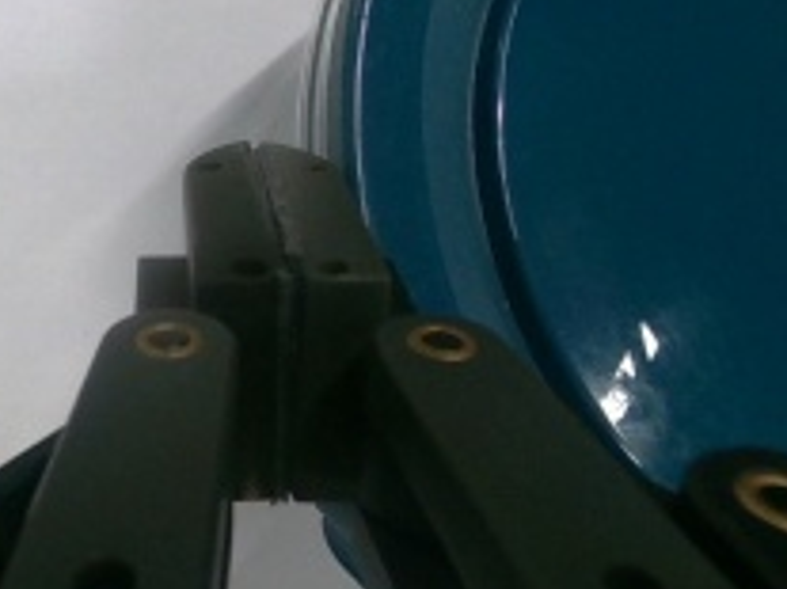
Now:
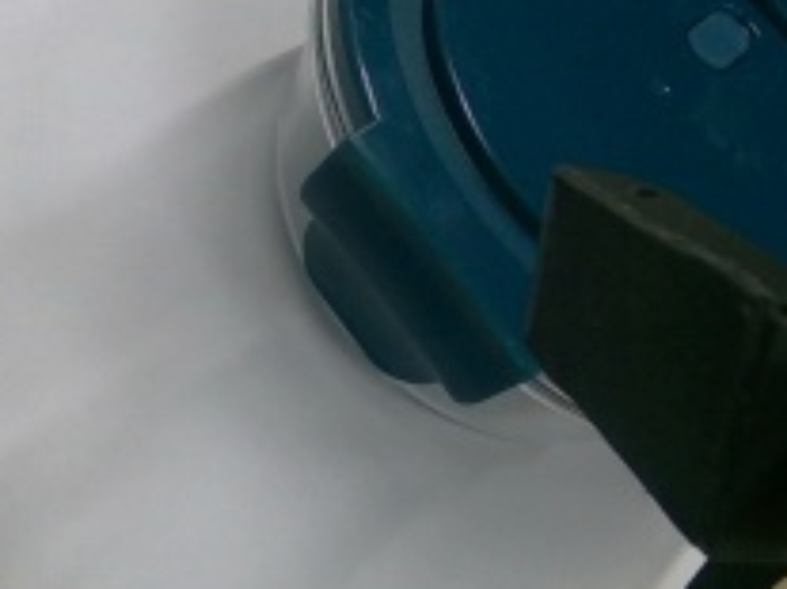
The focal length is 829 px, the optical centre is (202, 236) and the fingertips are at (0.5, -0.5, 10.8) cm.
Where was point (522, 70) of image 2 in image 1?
[624, 206]
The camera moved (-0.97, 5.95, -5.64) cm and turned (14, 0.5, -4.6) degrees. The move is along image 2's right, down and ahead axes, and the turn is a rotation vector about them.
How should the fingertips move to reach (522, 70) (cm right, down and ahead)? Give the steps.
Same point in image 1: (624, 206)
Lens distortion: small
With the camera's turn undone = (624, 206) rotated by (-14, -0.5, 4.6) degrees = (619, 446)
Shift in y = 446 − 70 = 376 px
Pixels from centre = 446 − 236 = 210 px
Depth = (focal length × move down − pixels from centre × move ahead) ÷ shift = (829 × 5.95 − 210 × (-5.64)) ÷ 376 = (4932.55 − (-1184.4)) ÷ 376 = 6116.95 ÷ 376 = 16.3 cm
Right of the camera = (x − centre x) × depth ÷ focal length = (522 − 202) × 16.3 ÷ 829 = 6.3 cm
Down from the camera = (y − centre y) × depth ÷ focal length = (70 − 236) × 16.3 ÷ 829 = -3.3 cm
Offset = (right, down, depth) − fingertips = (6.3, -3.3, 16.3) − (0.5, -0.5, 10.8) = (5.8, -2.8, 5.5) cm
Between the fingers? no
